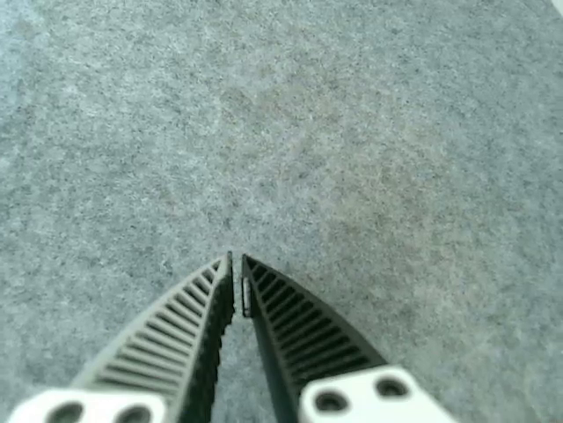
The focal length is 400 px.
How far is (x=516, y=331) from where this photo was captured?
19.2 cm

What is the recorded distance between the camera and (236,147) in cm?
18.9

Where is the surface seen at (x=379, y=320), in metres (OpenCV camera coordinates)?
(0.046, 0.047, 0.179)

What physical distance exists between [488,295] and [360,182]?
0.083m

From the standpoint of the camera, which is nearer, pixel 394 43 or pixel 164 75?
pixel 164 75

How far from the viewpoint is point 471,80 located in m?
0.230

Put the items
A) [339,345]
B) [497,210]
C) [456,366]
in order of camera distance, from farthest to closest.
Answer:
1. [497,210]
2. [456,366]
3. [339,345]

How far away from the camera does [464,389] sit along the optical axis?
17.8 centimetres

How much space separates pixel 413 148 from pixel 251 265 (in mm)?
124

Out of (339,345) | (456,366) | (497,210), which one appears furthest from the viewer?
(497,210)

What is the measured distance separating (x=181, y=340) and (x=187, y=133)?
0.385 feet

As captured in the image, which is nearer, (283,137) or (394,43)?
(283,137)

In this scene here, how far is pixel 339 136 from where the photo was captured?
0.666ft

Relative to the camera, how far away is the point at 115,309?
0.159 metres

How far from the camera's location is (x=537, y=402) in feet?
0.599

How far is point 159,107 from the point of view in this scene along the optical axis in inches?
7.34

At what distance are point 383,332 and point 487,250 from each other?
0.072 m

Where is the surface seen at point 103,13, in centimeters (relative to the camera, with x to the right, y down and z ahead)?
(-8.5, -9.8, 19.4)

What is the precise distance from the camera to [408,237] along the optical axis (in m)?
0.194

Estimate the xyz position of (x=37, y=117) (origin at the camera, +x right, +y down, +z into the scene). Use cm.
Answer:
(-10.5, -4.2, 17.3)

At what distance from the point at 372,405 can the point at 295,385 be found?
17mm

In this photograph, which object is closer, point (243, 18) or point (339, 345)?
point (339, 345)

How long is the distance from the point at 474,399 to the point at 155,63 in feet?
0.705
